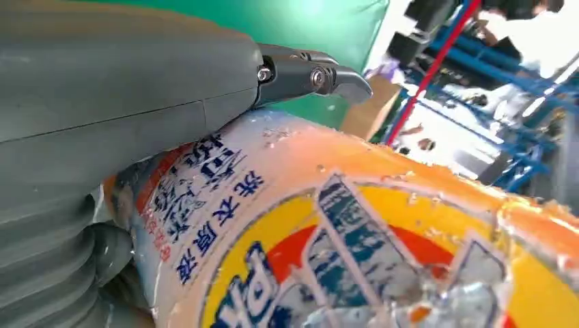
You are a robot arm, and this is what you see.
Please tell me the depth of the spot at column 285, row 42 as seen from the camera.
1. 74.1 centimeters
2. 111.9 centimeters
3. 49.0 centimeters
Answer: 3
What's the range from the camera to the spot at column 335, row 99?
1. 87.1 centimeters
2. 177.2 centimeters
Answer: 1
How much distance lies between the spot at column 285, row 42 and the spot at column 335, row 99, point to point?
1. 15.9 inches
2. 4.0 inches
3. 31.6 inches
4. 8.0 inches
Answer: 1
